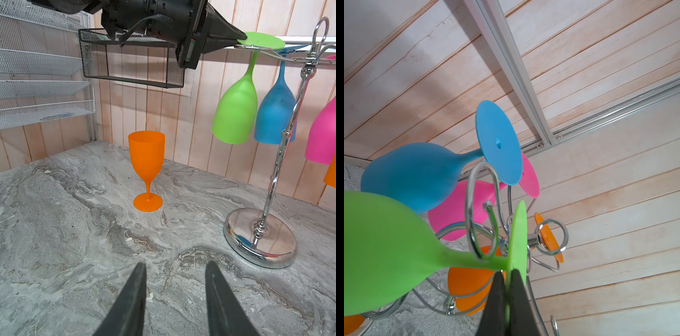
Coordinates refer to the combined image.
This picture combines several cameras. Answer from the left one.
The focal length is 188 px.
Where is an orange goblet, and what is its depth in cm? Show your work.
Position in the image: (147, 162)
Edge pixels: (146, 131), (146, 211)
Size in the image = 211 - 131 = 80 px
True size: about 18.6 cm
Distance from the camera = focal length * true size / size in the image = 188 * 18.6 / 80 = 43.7 cm
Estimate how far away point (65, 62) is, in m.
0.606
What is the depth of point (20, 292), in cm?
27.9
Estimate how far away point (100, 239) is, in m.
0.375
